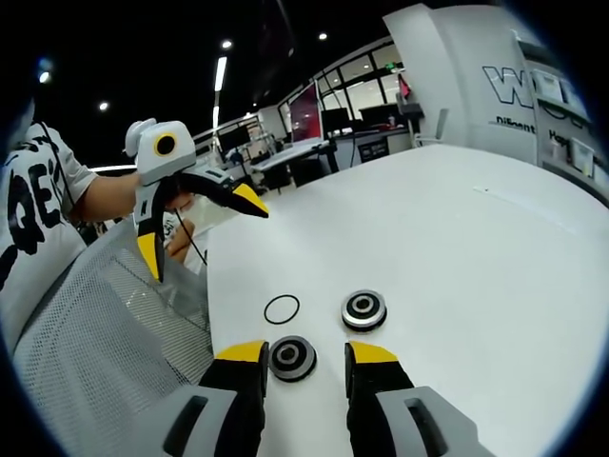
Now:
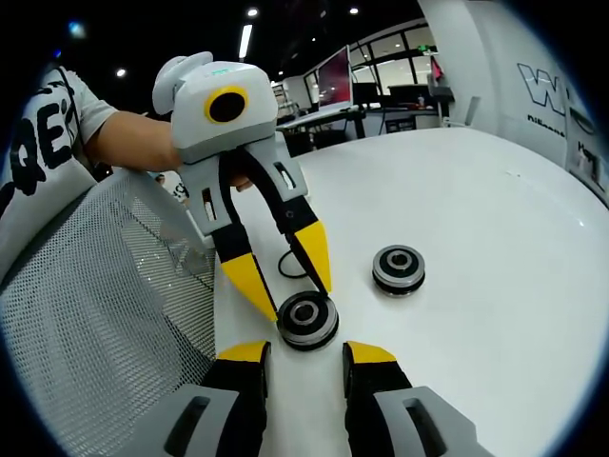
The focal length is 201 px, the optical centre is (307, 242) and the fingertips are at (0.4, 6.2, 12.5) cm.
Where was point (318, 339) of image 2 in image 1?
[301, 373]
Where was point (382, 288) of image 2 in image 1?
[350, 328]
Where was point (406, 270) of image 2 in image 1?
[370, 312]
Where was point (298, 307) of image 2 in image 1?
[282, 350]
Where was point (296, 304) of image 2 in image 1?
[281, 347]
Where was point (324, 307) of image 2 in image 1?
[303, 348]
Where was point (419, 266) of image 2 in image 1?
[380, 306]
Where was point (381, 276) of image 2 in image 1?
[348, 320]
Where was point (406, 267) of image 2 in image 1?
[369, 309]
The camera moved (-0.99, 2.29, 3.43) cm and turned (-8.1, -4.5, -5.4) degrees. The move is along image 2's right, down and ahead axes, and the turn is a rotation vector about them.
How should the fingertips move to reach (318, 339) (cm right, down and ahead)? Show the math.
In image 1: (301, 373)
Lens distortion: too large to triangulate
Depth ≈ 11.6 cm
Right of the camera ≈ 0.7 cm
Down from the camera ≈ 6.1 cm
From the fingertips = (right, down, depth) - fingertips = (0.7, 6.1, 11.6) - (0.4, 6.2, 12.5) = (0.3, -0.1, -0.9) cm
Between the fingers? yes
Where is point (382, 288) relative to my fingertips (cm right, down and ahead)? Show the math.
In image 1: (350, 328)
Lens distortion: too large to triangulate
Depth ≈ 14.2 cm
Right of the camera ≈ 5.6 cm
Down from the camera ≈ 3.4 cm
From the fingertips = (right, down, depth) - fingertips = (5.6, 3.4, 14.2) - (0.4, 6.2, 12.5) = (5.2, -2.8, 1.7) cm
Between the fingers? no
